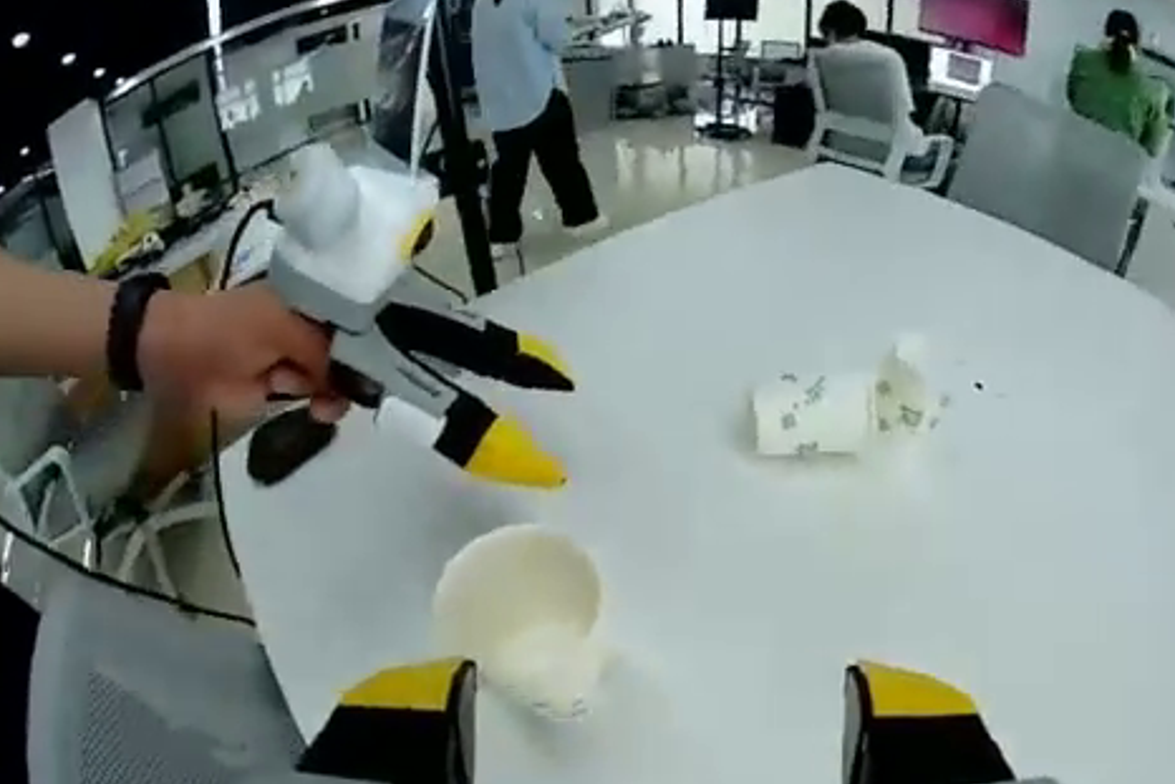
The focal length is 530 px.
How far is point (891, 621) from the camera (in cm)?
28.5
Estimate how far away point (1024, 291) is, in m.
0.61
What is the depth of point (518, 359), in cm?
31.7
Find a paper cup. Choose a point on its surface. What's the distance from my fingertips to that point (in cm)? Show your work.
Where the fingertips would meet: pixel (699, 628), depth ≈ 12.8 cm
Paper cup: pixel (808, 414), depth ≈ 35.9 cm
Forward = object depth - fingertip depth = 35.9 - 12.8 = 23.1 cm
Right of the fingertips ≈ 9.5 cm
Down from the fingertips ≈ -5.4 cm
Total distance = √(forward² + right² + down²) = √(23.1² + 9.5² + (-5.4)²) = 25.6 cm
